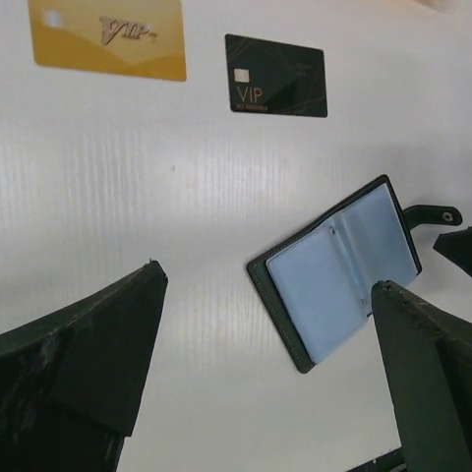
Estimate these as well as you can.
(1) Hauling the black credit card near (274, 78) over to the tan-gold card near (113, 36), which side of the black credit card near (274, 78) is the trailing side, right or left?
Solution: right
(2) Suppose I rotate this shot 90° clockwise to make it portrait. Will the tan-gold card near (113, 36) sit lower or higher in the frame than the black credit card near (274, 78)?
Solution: higher
